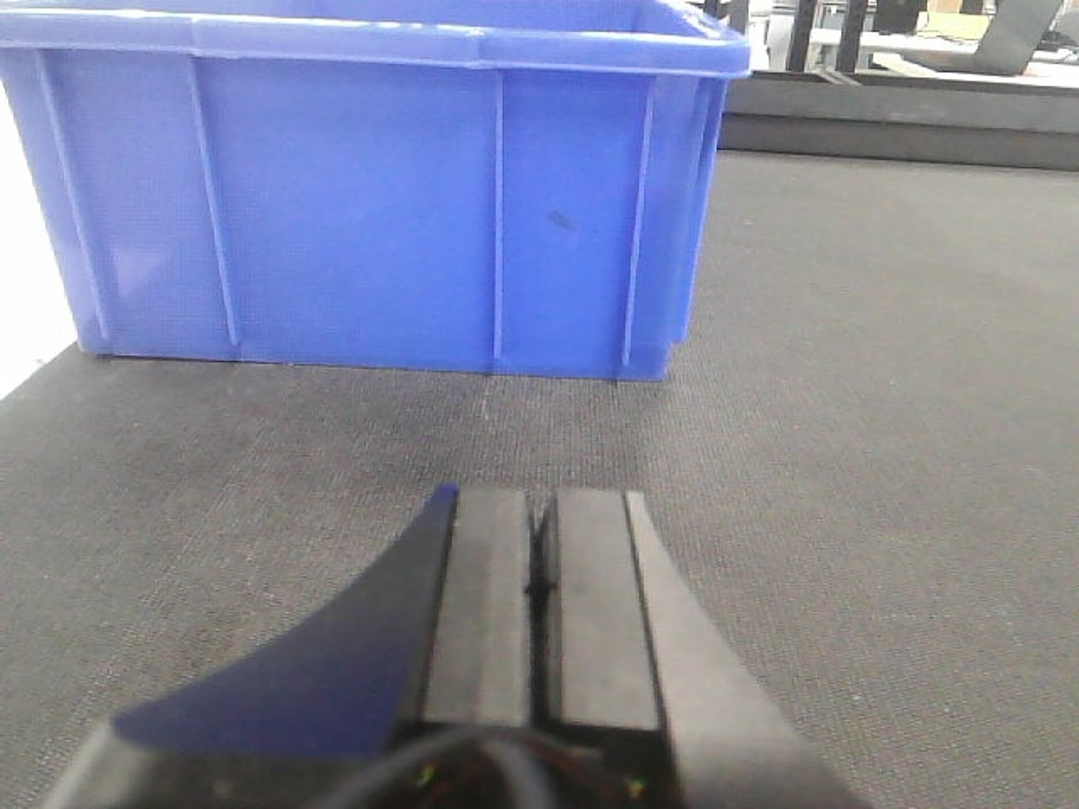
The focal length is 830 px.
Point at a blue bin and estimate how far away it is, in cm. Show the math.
Location: (373, 203)
Opposite edges: (36, 190), (708, 190)
Size in pixels = 708 - 36 = 672 px
Physical size ~ 32.4 cm
Distance from the camera = focal length * physical size / size in pixels = 830 * 32.4 / 672 = 40.0 cm
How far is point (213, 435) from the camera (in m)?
0.379
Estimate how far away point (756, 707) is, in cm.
7.7
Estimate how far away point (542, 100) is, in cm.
36.5
